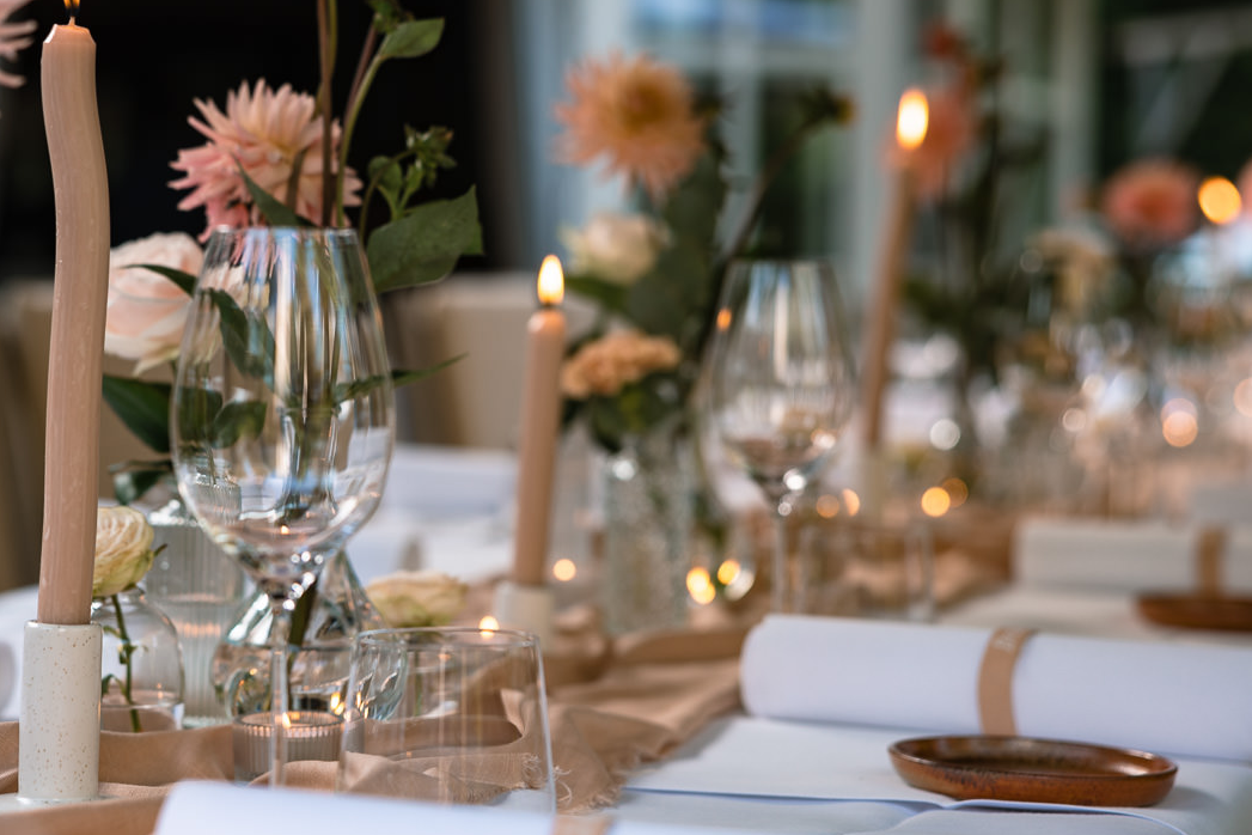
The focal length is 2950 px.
**With the gripper opened to 4 centimetres, will the wine glass at (282, 412) fit between the fingers?**
no

**In the real world which is larger: the wine glass at (282, 412) or the white speckled candle holder at (55, 720)?**
the wine glass

**Tell me how long the glass vase at (195, 599) is, end to end. I need it in centimetres. Round it.**
12 centimetres

**Quick question, how long is the small ceramic plate at (1031, 770)? I need it in centimetres. Round it.**
12 centimetres

